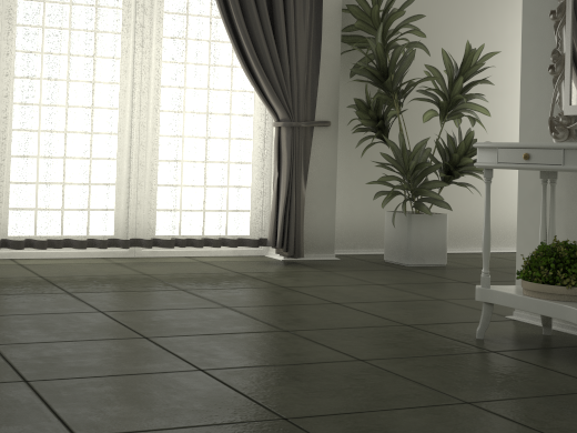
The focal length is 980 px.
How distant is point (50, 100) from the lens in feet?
19.4

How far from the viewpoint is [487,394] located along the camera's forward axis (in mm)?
3164

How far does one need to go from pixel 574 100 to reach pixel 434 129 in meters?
3.46

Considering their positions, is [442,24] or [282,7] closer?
[282,7]

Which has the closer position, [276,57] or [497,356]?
[497,356]

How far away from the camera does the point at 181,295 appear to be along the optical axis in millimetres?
4963

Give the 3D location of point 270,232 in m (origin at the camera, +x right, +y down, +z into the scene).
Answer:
(-0.12, 0.10, 6.53)

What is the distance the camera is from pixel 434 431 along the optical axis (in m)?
2.72

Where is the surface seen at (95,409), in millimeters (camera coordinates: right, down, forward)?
(-538, 534, 2771)

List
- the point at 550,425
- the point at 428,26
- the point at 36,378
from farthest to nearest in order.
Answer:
the point at 428,26 → the point at 36,378 → the point at 550,425

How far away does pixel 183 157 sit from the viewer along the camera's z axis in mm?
6424

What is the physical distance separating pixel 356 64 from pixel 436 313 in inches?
93.2

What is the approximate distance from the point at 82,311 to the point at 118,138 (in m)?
2.08

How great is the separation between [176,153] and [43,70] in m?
1.01

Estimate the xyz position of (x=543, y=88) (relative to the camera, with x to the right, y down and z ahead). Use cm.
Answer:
(116, -59, 450)

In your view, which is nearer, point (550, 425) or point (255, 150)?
point (550, 425)

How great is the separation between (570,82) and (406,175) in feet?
8.00

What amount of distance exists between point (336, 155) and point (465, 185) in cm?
92

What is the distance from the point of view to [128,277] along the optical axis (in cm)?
560

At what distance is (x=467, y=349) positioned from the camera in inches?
153

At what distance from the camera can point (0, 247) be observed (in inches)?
231

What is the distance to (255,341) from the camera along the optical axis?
386 centimetres

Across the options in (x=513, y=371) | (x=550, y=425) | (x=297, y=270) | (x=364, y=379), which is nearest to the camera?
(x=550, y=425)
